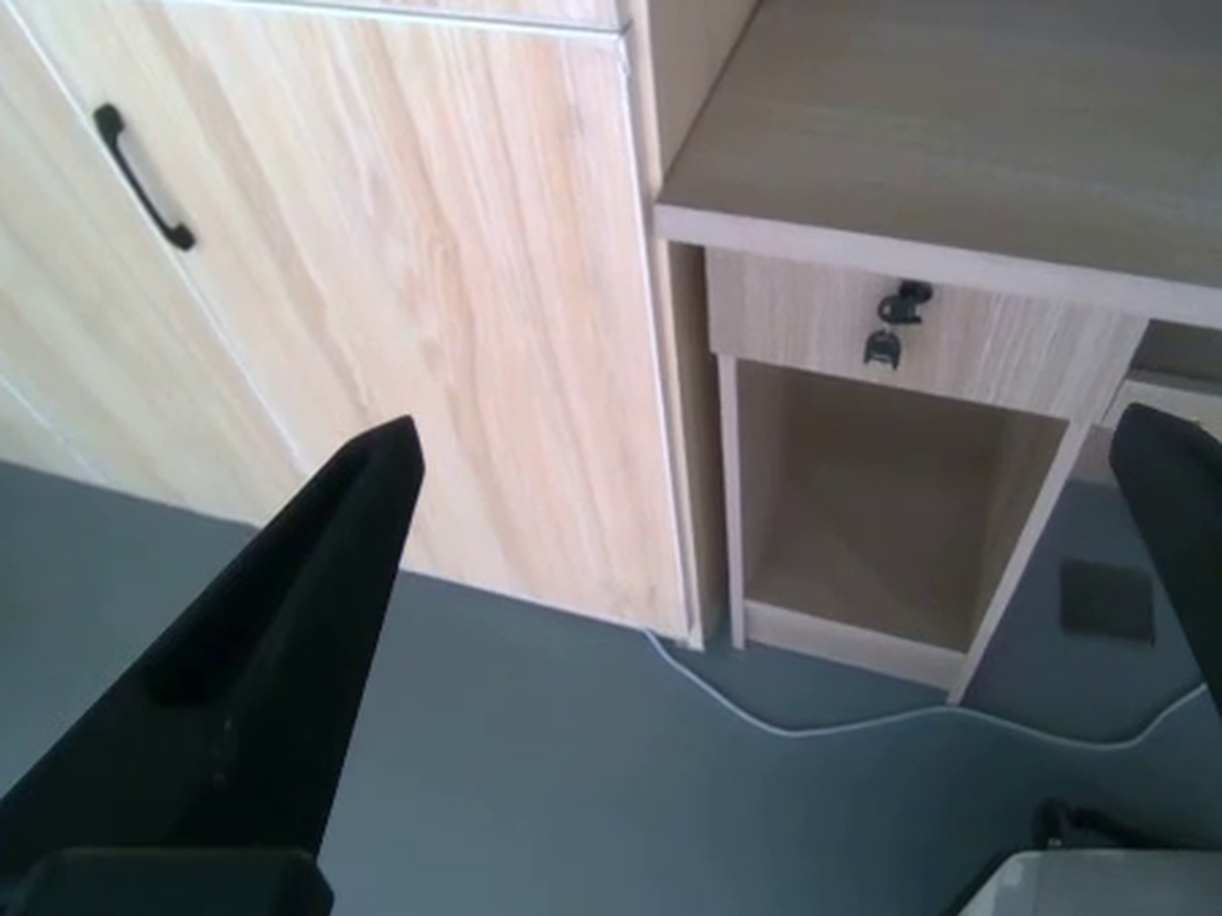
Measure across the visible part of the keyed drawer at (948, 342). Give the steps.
Actual size ≈ 27.9 cm
Opposite edges: (712, 304), (1124, 371)
Size in pixels = √((1124 − 712)² + (371 − 304)²) = 417 px
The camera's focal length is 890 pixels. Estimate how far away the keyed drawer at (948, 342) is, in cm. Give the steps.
Distance from the camera = focal length × actual size / size in pixels = 890 × 27.9 / 417 = 59.5 cm
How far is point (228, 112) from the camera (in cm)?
59.2
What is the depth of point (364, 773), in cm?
106.6
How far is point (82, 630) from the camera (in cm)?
121.8
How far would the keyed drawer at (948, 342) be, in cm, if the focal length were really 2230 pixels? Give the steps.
Distance from the camera = focal length × actual size / size in pixels = 2230 × 27.9 / 417 = 149.2 cm
